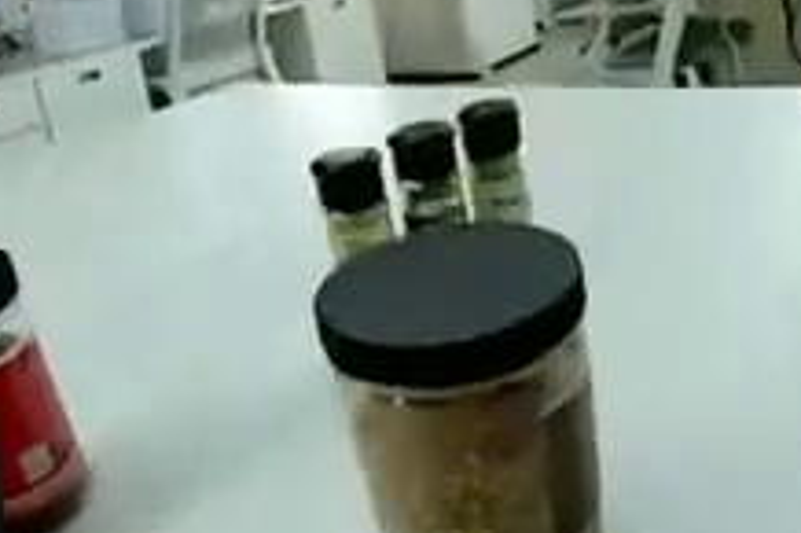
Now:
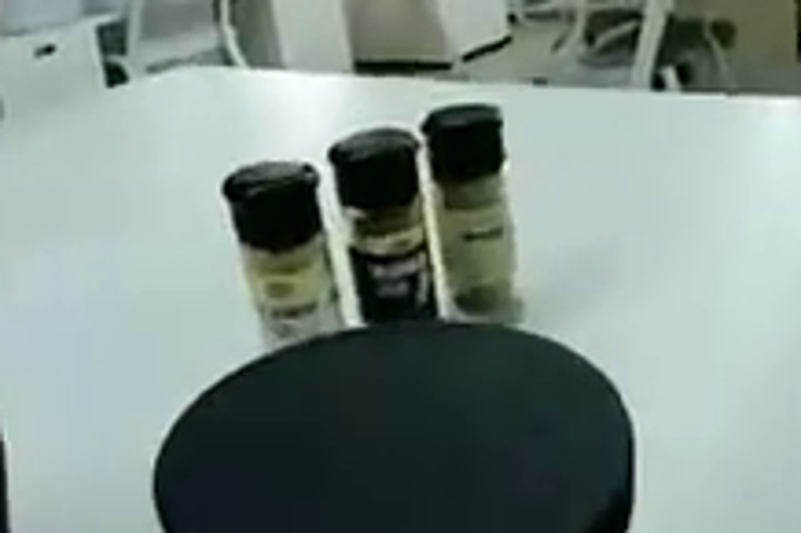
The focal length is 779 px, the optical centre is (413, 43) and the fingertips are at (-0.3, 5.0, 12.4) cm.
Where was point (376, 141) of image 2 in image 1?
[422, 130]
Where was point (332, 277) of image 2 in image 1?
[392, 234]
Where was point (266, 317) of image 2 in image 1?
[345, 258]
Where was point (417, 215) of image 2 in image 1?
[455, 185]
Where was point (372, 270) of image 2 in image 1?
[422, 227]
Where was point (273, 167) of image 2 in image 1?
[345, 152]
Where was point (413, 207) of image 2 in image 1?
[452, 179]
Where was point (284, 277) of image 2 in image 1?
[357, 234]
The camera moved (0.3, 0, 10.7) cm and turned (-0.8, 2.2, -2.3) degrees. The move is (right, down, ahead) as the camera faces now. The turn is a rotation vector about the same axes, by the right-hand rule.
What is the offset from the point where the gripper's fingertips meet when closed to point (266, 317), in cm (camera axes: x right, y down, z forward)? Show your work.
Match in image 1: (345, 258)
Lens distortion: too large to triangulate
Depth by eye ≈ 31.4 cm
Right of the camera ≈ -6.3 cm
Down from the camera ≈ 11.7 cm
Offset = (right, down, depth) - fingertips = (-6.3, 11.7, 31.4) - (-0.3, 5.0, 12.4) = (-6.0, 6.7, 19.0) cm
Would closing now pinch that exact spot? no
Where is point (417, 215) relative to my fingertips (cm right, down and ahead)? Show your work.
Match in image 1: (455, 185)
Lens distortion: small
With the camera's turn undone = (455, 185) rotated by (0.8, -2.2, 2.3) degrees = (419, 175)
Disparity in y = 175 - 215 = -40 px
Pixels from centre = 175 - 43 = 132 px
Depth = (focal length * move down - pixels from centre * move ahead) / disparity = (779 * 0 - 132 * 10.7) / (-40) = (0 - 1412.4) / (-40) = -1412.4 / (-40) = 35.3 cm
Right of the camera = (x - centre x) * depth / focal length = (417 - 413) * 35.3 / 779 = 0.2 cm
Down from the camera = (y - centre y) * depth / focal length = (215 - 43) * 35.3 / 779 = 7.8 cm
Offset = (right, down, depth) - fingertips = (0.2, 7.8, 35.3) - (-0.3, 5.0, 12.4) = (0.5, 2.8, 22.9) cm
Would closing now pinch that exact spot? no
